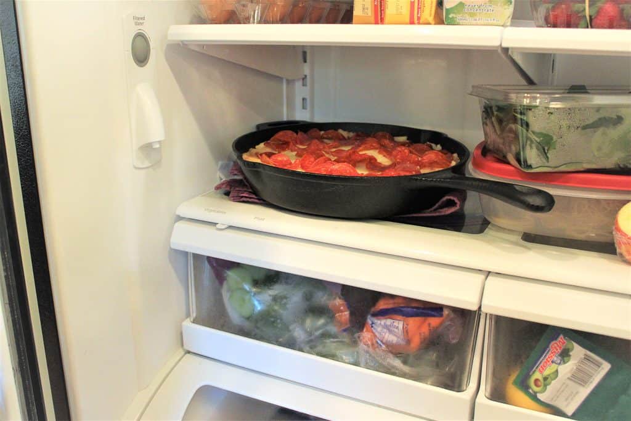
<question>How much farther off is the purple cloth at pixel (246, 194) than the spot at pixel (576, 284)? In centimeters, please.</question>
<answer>21.4</answer>
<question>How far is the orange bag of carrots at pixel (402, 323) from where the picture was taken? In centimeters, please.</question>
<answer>94.1</answer>
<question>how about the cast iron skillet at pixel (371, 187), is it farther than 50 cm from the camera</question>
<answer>Yes</answer>
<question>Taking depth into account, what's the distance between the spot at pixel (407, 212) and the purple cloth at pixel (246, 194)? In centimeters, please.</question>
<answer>22.9</answer>
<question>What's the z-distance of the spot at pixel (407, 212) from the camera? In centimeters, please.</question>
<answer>99.7</answer>
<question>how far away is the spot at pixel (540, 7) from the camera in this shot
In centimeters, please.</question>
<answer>89.0</answer>
